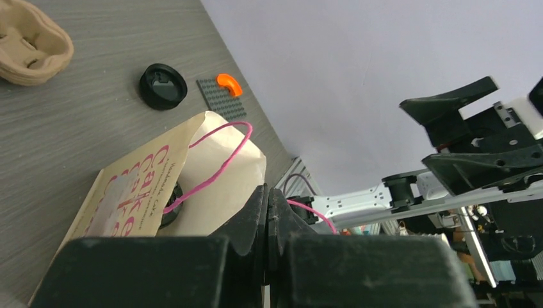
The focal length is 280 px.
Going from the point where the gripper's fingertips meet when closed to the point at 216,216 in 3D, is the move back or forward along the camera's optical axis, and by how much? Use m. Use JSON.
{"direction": "forward", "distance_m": 0.238}

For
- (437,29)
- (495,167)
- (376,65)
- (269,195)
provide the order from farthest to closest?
(376,65), (437,29), (495,167), (269,195)

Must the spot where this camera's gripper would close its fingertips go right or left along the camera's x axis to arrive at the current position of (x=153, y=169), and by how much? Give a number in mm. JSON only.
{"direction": "left", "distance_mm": 127}

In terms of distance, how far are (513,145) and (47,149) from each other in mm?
639

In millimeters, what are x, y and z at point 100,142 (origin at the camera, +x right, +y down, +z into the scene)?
(-301, -23, 484)

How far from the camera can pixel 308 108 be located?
883 millimetres

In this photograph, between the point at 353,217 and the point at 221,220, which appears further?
the point at 353,217

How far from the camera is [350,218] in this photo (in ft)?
2.195

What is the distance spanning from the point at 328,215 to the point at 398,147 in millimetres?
343

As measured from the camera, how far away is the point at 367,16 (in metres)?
0.708

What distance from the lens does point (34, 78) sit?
1.263 ft

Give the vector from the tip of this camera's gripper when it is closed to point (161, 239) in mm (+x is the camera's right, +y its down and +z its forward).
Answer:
(-11, -8, -116)

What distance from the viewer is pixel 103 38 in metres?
0.551

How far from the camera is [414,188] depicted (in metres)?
0.769

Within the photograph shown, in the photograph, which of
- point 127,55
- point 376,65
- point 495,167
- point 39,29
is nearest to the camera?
point 495,167

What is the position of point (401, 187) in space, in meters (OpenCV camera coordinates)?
(0.301, 0.074, 0.639)

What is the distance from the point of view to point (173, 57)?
0.682 metres

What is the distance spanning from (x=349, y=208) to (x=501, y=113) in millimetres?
363

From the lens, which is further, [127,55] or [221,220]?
[127,55]

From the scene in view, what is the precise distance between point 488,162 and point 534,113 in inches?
4.08

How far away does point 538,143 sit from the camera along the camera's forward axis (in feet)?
1.006

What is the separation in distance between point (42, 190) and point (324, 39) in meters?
0.721

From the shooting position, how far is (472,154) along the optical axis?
1.024 feet

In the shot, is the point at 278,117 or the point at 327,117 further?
the point at 278,117

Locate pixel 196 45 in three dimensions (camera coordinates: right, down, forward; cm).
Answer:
(-20.8, -30.4, 76.4)

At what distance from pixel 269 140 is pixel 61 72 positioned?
0.555 m

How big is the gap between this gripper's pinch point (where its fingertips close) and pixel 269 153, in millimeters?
721
